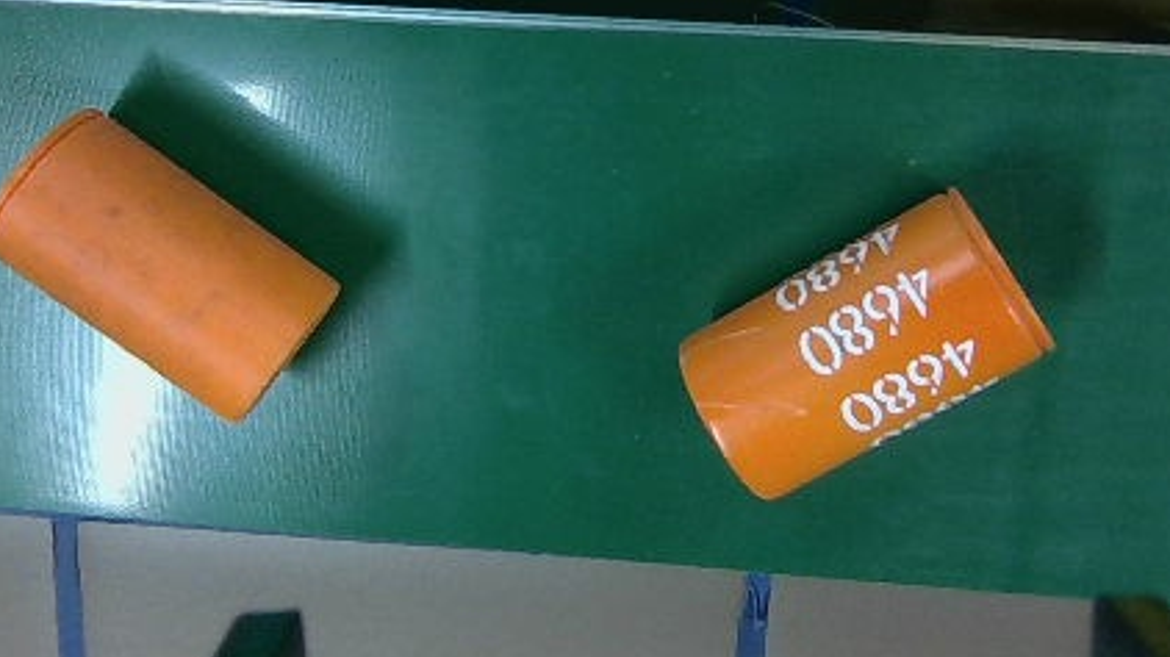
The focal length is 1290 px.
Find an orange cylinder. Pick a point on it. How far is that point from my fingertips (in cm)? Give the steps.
Where the fingertips would meet: at (690, 633), depth ≈ 16.0 cm
Orange cylinder: at (101, 223), depth ≈ 32.8 cm
Forward = object depth - fingertip depth = 32.8 - 16.0 = 16.8 cm
Right of the fingertips ≈ -13.8 cm
Down from the fingertips ≈ -4.4 cm
Distance = √(forward² + right² + down²) = √(16.8² + (-13.8)² + (-4.4)²) = 22.2 cm
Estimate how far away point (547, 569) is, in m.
0.439
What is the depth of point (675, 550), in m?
0.358
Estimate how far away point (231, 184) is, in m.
0.351
